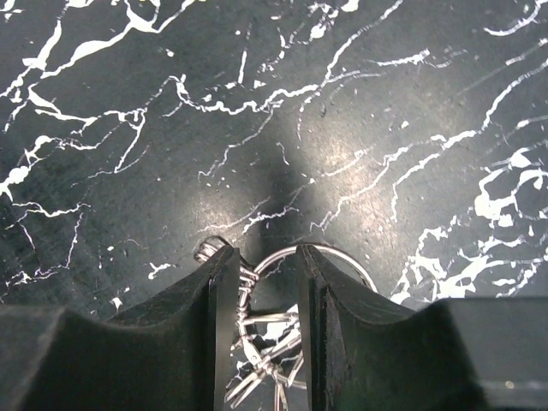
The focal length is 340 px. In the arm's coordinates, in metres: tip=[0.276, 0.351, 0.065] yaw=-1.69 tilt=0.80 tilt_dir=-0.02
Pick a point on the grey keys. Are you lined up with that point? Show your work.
Grey keys: pixel (267, 360)
Going straight down, the gripper lands at: (266, 230)
Gap right in the image: about 0.001 m
Gap up in the image: about -0.078 m
Image right, in the arm's axes = (cos(yaw), sin(yaw)) = (cos(-1.69), sin(-1.69)) = (-0.119, -0.993)
Image up, in the arm's axes = (-sin(yaw), cos(yaw)) = (0.993, -0.119)
Move = gap right * image right + gap up * image up = 0.001 * (-0.119, -0.993) + (-0.078) * (0.993, -0.119) = (-0.078, 0.008) m
Target = tip + move = (0.276, 0.351) + (-0.078, 0.008) = (0.198, 0.359) m
Length of the move = sqrt((-0.078)^2 + 0.008^2) = 0.078 m
Lined up (within 0.02 m)? 0.078 >= 0.02, so no
